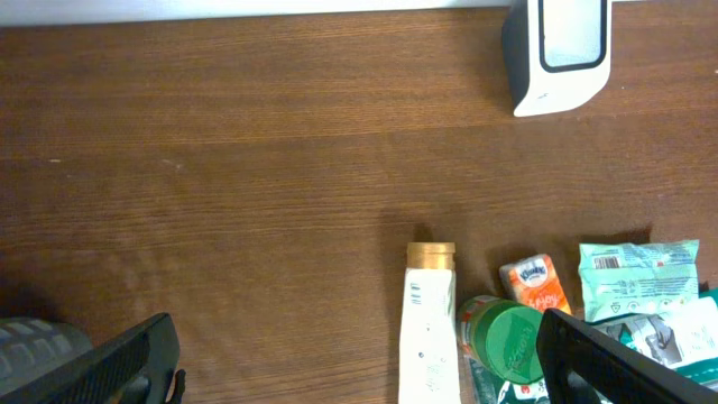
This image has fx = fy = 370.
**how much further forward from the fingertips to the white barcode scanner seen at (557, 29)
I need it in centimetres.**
32.8 cm from the fingertips.

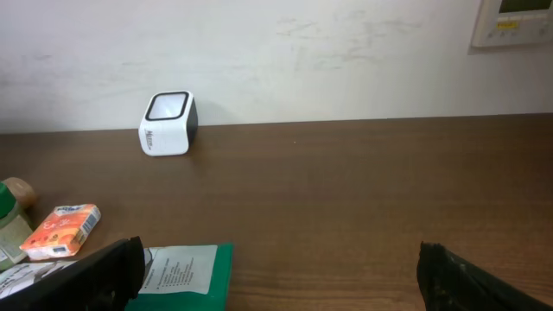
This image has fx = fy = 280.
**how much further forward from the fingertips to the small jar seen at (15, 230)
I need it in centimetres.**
17.4 cm from the fingertips.

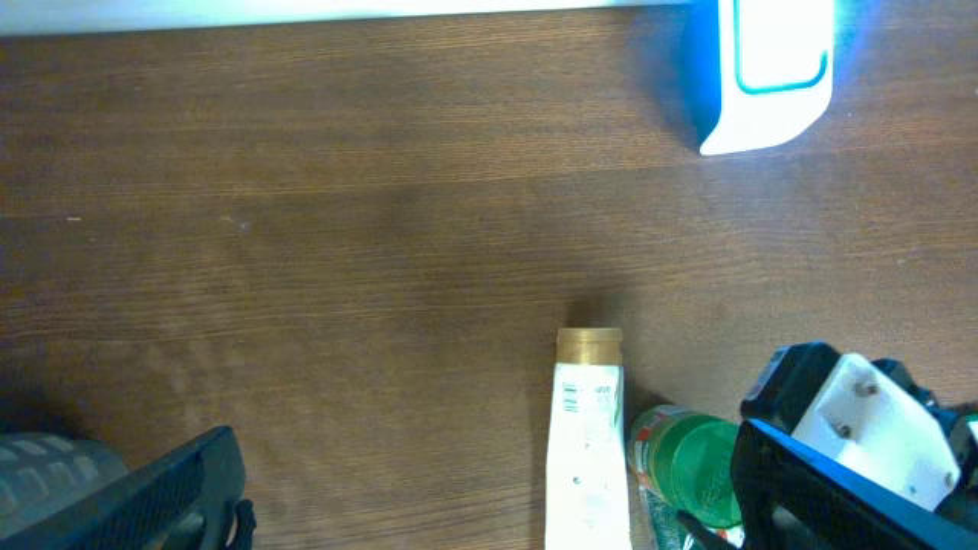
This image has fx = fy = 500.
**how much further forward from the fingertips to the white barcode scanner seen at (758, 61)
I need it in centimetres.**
32.3 cm from the fingertips.

